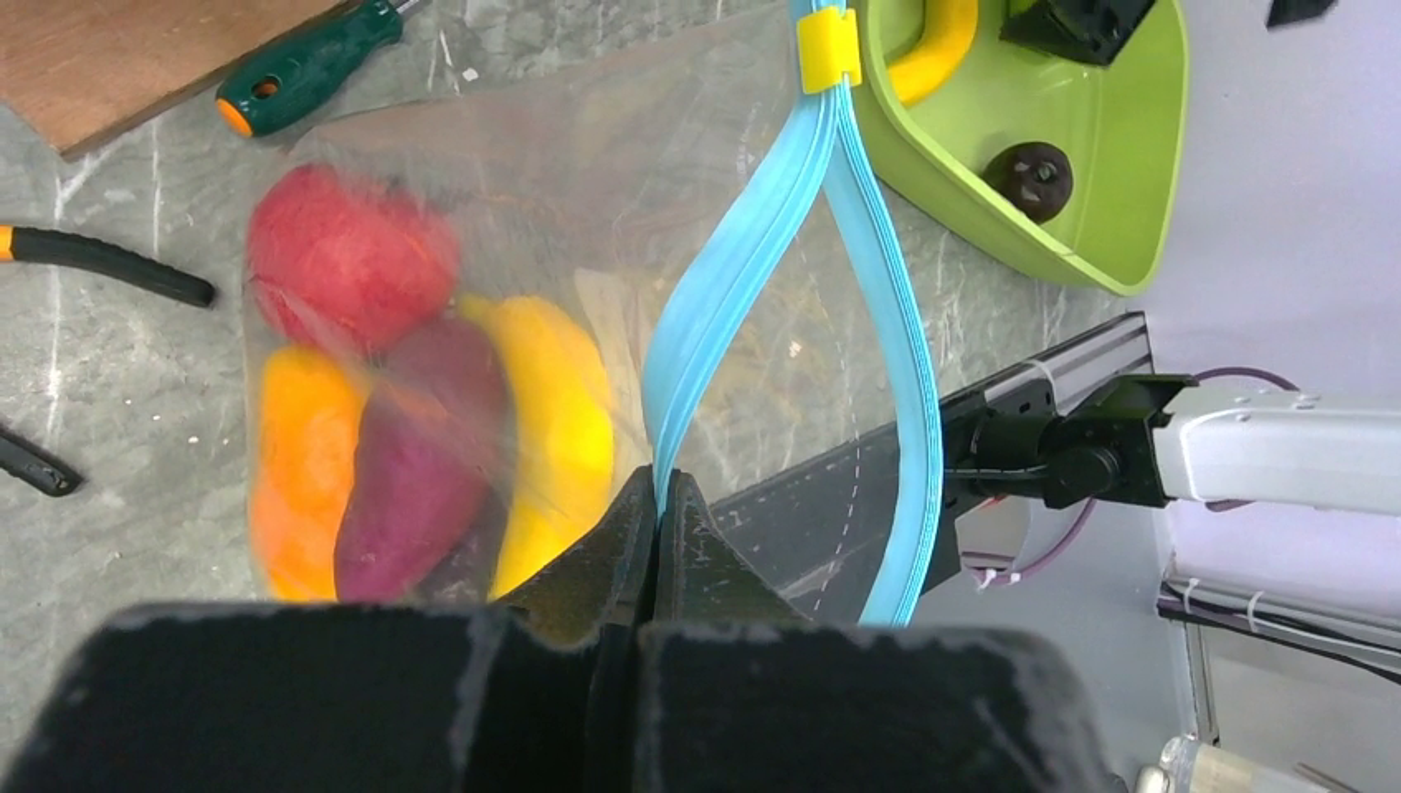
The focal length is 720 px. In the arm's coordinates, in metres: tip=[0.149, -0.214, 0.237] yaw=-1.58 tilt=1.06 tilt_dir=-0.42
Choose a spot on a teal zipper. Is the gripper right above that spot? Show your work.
Teal zipper: pixel (717, 288)
Spot straight below the gripper: (465, 459)
Gap right in the image ~ -0.009 m (measured in the arm's xy plane; from this camera angle, the point appears right of the landing spot)
Gap up in the image ~ 0.036 m
Image right, in the arm's axes = (cos(yaw), sin(yaw)) = (cos(-1.58), sin(-1.58)) = (-0.009, -1.000)
Image up, in the arm's axes = (-sin(yaw), cos(yaw)) = (1.000, -0.009)
Move = gap right * image right + gap up * image up = -0.009 * (-0.009, -1.000) + 0.036 * (1.000, -0.009) = (0.036, 0.009) m
Target = tip + move = (0.149, -0.214) + (0.036, 0.009) = (0.185, -0.205) m
Distance to move = sqrt(0.036**2 + 0.009**2) = 0.037 m
Lined up (within 0.02 m)? 0.037 >= 0.02, so no
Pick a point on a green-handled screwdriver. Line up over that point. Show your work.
Green-handled screwdriver: pixel (294, 73)
Spot straight below the gripper: (465, 459)
Gap right in the image ~ -0.054 m
Gap up in the image ~ 0.155 m
Image right, in the arm's axes = (cos(yaw), sin(yaw)) = (cos(-1.58), sin(-1.58)) = (-0.009, -1.000)
Image up, in the arm's axes = (-sin(yaw), cos(yaw)) = (1.000, -0.009)
Move = gap right * image right + gap up * image up = -0.054 * (-0.009, -1.000) + 0.155 * (1.000, -0.009) = (0.155, 0.053) m
Target = tip + move = (0.149, -0.214) + (0.155, 0.053) = (0.304, -0.161) m
Distance to move = sqrt(0.155**2 + 0.053**2) = 0.164 m
Lined up to begin with (within 0.02 m)? 0.164 >= 0.02, so no
